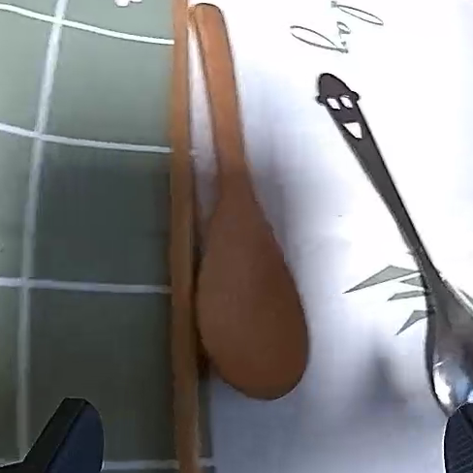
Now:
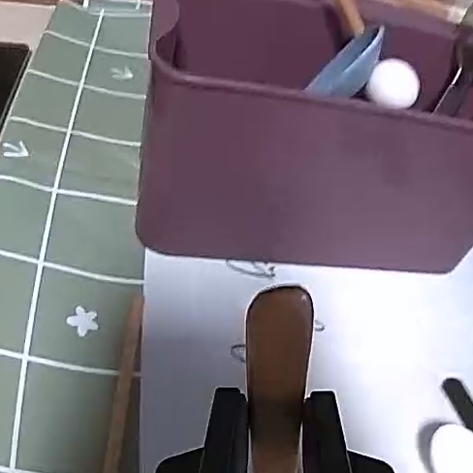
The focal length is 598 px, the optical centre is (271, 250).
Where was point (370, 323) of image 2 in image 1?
[428, 29]
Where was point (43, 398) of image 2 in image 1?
[76, 62]
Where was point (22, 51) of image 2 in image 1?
out of view
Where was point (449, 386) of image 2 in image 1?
out of view
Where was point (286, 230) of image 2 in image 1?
out of view
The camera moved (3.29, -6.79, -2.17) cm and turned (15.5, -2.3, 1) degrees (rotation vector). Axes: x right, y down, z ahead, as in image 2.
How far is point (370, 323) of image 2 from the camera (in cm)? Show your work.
Same point in image 1: (428, 29)
Lens distortion: too large to triangulate
Depth by eye: about 28.9 cm
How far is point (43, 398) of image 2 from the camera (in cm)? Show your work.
Same point in image 1: (76, 62)
Lens distortion: too large to triangulate
Depth by eye: about 21.7 cm
